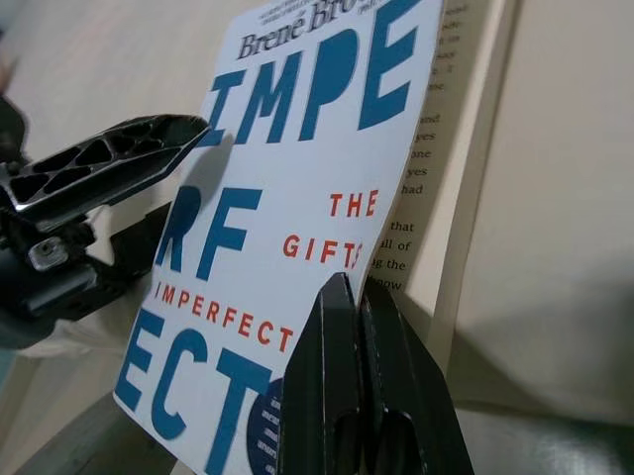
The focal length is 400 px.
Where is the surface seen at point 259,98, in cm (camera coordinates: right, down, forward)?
(-2.3, -5.4, 15.9)

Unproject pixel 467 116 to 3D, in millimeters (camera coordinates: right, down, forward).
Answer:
(41, -32, 109)

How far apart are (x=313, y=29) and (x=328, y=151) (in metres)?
0.058

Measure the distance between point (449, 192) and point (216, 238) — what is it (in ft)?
0.285

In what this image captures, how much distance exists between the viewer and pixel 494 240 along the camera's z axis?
10.7 centimetres

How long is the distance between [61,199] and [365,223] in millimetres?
116

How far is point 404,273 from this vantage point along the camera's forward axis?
0.323 ft

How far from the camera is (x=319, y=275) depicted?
111 mm

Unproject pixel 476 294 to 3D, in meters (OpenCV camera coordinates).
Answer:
(0.042, 0.016, 0.105)

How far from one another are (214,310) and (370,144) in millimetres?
77

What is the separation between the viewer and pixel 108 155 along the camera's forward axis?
15.8cm

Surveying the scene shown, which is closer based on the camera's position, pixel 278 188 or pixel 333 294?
pixel 333 294

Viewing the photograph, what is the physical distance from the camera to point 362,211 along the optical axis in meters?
0.106

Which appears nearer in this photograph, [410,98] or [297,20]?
[410,98]

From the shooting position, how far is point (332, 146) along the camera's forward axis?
0.122 metres

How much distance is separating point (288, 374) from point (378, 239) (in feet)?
0.139

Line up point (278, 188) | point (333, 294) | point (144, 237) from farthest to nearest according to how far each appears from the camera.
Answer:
point (144, 237)
point (278, 188)
point (333, 294)

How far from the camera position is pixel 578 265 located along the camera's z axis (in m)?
0.092

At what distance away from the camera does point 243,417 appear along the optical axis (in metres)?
0.115

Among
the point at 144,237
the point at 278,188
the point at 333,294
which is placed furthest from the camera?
the point at 144,237

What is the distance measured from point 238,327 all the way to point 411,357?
0.232 feet

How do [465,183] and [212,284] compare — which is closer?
[465,183]

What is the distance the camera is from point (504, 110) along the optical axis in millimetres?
118
